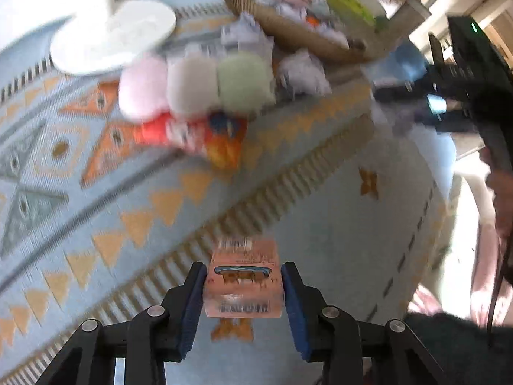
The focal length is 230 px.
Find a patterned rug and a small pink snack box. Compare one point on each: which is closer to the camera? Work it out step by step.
Patterned rug: pixel (58, 199), depth ≈ 12.3 cm
Small pink snack box: pixel (244, 280), depth ≈ 10.2 cm
Depths: 10.2 < 12.3
Closer to the camera: small pink snack box
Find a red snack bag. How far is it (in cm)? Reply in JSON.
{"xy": [200, 135], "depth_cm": 16.1}
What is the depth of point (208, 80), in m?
0.148
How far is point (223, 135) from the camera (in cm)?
16.7
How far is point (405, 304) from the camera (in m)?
0.198
